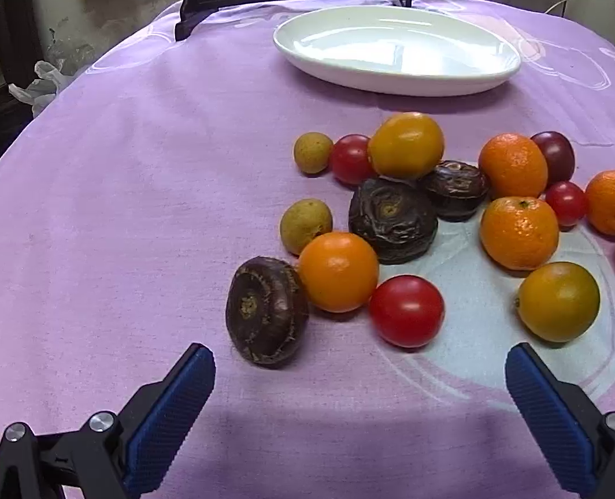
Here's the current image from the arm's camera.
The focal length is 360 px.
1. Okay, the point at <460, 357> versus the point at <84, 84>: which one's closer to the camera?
the point at <460, 357>
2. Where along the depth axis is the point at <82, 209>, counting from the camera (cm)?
22.1 centimeters
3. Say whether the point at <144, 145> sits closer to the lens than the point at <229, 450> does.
no
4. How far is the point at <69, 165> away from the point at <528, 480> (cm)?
37.4 centimeters
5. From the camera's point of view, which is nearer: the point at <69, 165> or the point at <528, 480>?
the point at <528, 480>
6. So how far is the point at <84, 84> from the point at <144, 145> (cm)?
23.1 centimeters
